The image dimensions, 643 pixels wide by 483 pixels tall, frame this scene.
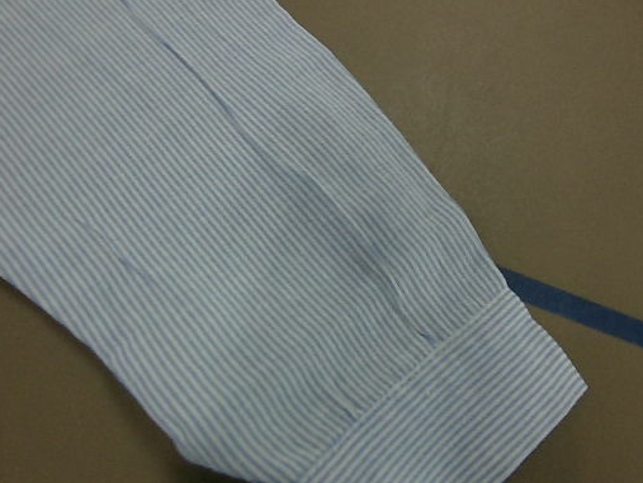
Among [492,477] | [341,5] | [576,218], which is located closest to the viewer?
[492,477]

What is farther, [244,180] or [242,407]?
[244,180]

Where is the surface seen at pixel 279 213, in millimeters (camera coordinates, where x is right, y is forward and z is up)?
(-15, 208, 10)

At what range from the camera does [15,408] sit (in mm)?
182

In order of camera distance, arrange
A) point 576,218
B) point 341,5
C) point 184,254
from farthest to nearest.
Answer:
point 341,5, point 576,218, point 184,254

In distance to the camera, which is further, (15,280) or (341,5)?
(341,5)

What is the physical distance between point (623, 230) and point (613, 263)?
0.051ft

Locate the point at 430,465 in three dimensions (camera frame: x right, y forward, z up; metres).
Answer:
(0.033, 0.178, -0.069)

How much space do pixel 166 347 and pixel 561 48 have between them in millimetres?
206

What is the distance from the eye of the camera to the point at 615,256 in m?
0.22

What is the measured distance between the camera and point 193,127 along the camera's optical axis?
221 mm

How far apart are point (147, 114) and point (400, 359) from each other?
12.8 cm

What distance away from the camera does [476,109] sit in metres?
0.24

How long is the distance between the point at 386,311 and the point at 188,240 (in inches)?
2.82

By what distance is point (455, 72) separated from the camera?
0.24 m

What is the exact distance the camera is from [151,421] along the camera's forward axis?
18.2 cm

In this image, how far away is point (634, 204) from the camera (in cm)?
22.6

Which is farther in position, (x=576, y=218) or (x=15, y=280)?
(x=576, y=218)

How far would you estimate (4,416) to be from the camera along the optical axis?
0.594 feet

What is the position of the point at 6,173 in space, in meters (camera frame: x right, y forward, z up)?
(-0.108, 0.208, 0.024)

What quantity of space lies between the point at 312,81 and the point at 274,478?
0.14 m

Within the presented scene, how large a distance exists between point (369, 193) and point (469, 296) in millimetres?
51

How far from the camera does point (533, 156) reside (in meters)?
0.23
